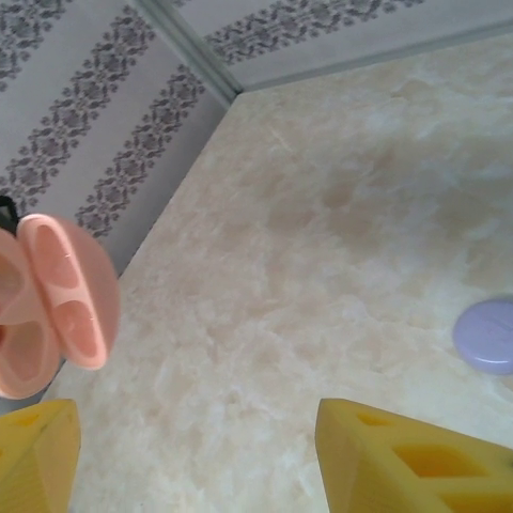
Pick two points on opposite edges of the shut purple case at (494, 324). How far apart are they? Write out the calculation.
Actual size ~ 5.0 cm
Opposite edges: (494, 297), (494, 374)
Apparent size = 374 - 297 = 77 px
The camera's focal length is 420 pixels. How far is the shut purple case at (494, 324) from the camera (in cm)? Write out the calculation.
Distance from the camera = focal length * actual size / apparent size = 420 * 5.0 / 77 = 27.3 cm
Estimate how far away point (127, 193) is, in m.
0.776
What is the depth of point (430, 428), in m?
0.075
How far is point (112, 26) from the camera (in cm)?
70.3
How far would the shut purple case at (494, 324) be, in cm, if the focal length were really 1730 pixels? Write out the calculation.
Distance from the camera = focal length * actual size / apparent size = 1730 * 5.0 / 77 = 112.3 cm
